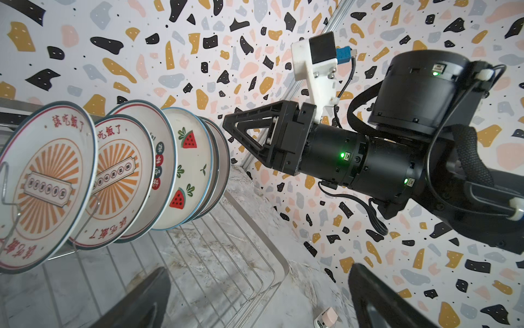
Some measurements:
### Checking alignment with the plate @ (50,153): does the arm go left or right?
Going by the photo, left.

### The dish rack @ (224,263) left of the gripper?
Yep.

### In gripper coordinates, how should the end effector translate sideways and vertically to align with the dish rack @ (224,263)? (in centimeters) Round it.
It's 7 centimeters left and 25 centimeters down in the gripper's frame.

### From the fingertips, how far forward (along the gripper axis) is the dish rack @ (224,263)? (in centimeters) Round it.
Approx. 21 centimeters.

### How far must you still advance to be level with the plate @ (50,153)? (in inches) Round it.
Roughly 6 inches.

